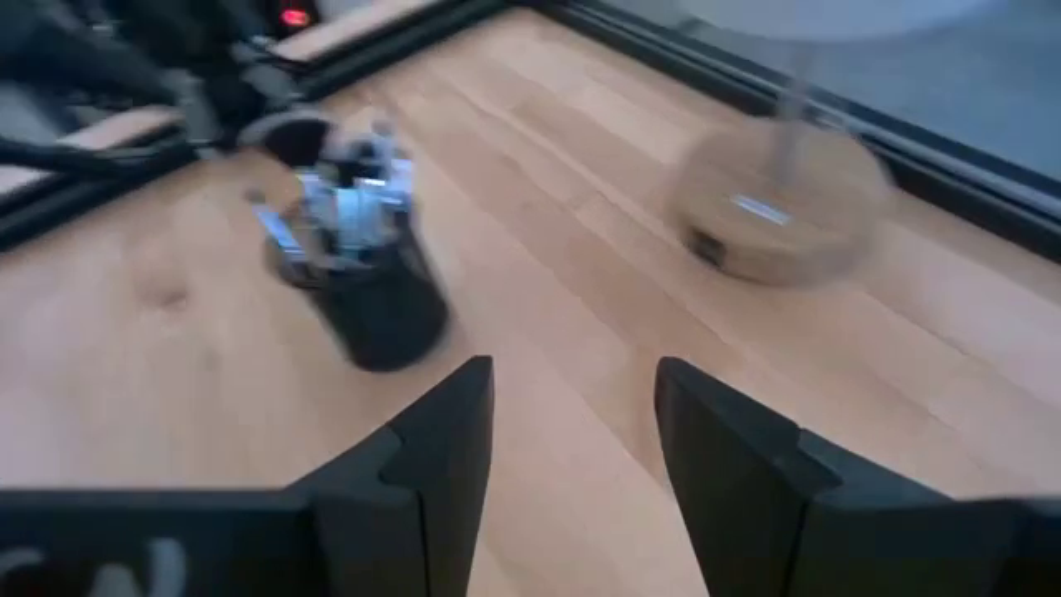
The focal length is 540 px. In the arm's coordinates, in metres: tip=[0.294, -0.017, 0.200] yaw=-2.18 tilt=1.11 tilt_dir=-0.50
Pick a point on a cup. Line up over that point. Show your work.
Cup: at (380, 307)
Going straight down, the gripper lands: below the picture
Gap right in the picture ≈ -0.126 m
Gap up in the picture ≈ 0.151 m
Picture right, in the arm's axes = (cos(yaw), sin(yaw)) = (cos(-2.18), sin(-2.18)) = (-0.572, -0.820)
Picture up, in the arm's axes = (-sin(yaw), cos(yaw)) = (0.820, -0.572)
Move = gap right * picture right + gap up * picture up = -0.126 * (-0.572, -0.820) + 0.151 * (0.820, -0.572) = (0.196, 0.017) m
Target = tip + move = (0.294, -0.017) + (0.196, 0.017) = (0.490, 0.000) m
Length of the move = sqrt(0.196^2 + 0.017^2) = 0.197 m
Lined up already (within 0.02 m)? 0.197 >= 0.02, so no
